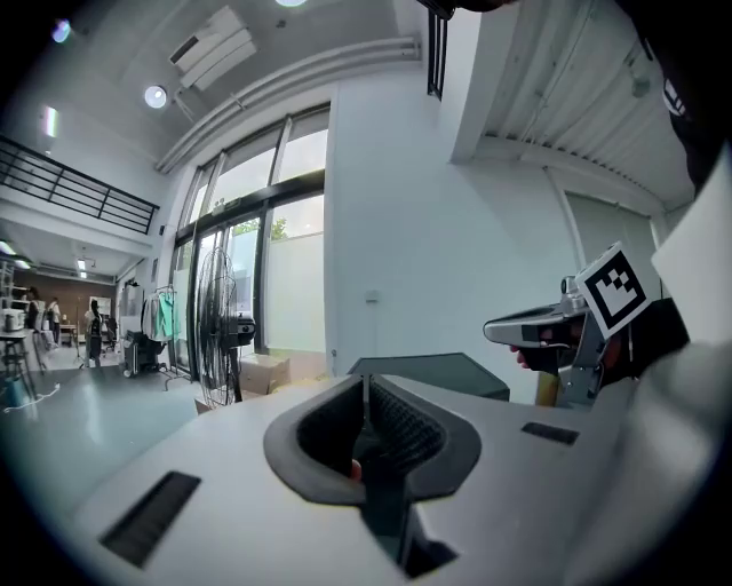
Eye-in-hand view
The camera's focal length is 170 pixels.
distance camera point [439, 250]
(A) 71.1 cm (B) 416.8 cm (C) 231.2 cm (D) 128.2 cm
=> D
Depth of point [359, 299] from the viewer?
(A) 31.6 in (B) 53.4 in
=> B
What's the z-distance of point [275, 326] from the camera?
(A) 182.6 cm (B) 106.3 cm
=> A
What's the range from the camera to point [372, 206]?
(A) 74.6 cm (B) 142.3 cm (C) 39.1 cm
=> B
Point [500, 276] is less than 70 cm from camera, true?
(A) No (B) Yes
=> A
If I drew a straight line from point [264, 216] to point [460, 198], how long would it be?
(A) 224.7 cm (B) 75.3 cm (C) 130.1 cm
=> A
